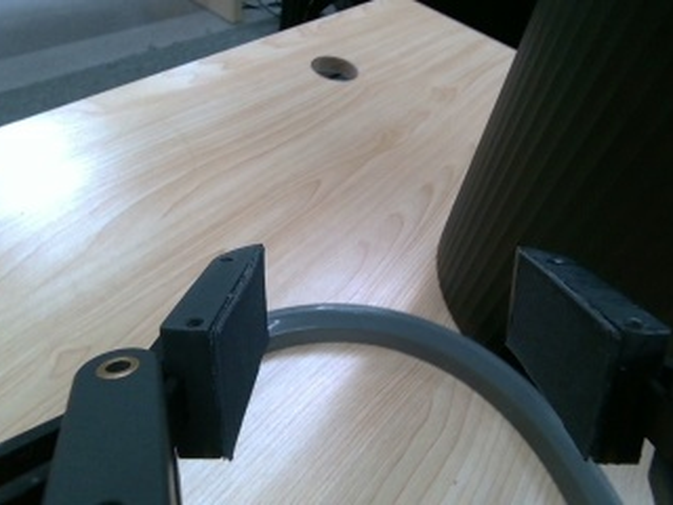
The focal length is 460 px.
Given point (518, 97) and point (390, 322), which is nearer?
point (518, 97)

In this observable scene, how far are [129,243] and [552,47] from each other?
0.25m

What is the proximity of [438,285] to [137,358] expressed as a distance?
25.3 centimetres

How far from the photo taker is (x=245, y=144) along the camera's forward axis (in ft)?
1.18

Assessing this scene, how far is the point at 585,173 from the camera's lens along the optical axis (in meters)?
0.18

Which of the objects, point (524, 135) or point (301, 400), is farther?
point (301, 400)

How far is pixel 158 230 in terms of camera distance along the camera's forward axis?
0.29m

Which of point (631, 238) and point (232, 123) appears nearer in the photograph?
point (631, 238)

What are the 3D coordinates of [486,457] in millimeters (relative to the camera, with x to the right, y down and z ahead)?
(77, 106, 232)

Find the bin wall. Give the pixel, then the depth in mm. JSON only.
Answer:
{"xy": [640, 158], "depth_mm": 160}

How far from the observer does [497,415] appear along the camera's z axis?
0.812ft

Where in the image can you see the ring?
(430, 341)

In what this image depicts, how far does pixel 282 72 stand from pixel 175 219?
216mm

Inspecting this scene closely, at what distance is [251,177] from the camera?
1.106 ft

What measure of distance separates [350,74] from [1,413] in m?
0.40

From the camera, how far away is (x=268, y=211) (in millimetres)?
318

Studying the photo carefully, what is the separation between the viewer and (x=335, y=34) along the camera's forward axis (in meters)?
0.52

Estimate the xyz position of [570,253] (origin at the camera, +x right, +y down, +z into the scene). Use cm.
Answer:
(10.3, 0.0, 19.6)

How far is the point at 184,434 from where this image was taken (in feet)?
0.24
